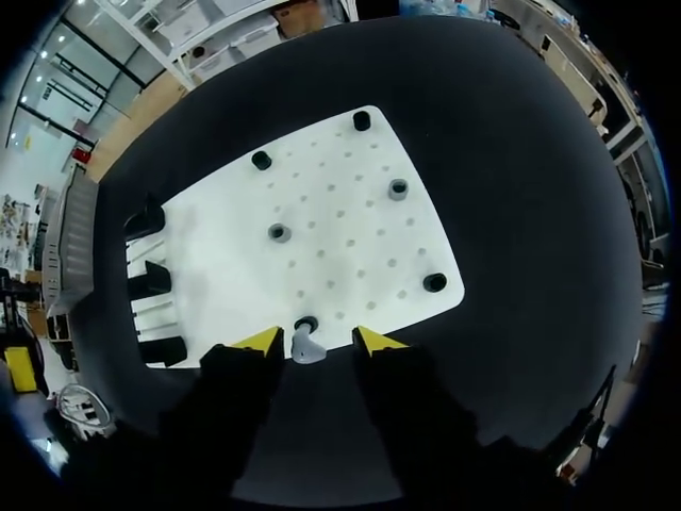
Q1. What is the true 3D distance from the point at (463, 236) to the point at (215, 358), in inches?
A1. 6.0 in

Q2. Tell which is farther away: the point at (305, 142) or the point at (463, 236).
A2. The point at (305, 142)

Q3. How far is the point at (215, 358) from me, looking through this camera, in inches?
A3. 2.9 in

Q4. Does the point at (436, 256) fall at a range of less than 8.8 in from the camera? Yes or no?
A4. Yes

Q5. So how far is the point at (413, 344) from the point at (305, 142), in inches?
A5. 6.3 in

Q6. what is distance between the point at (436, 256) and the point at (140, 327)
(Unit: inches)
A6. 11.0 in

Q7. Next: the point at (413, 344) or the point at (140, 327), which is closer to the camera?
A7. The point at (413, 344)

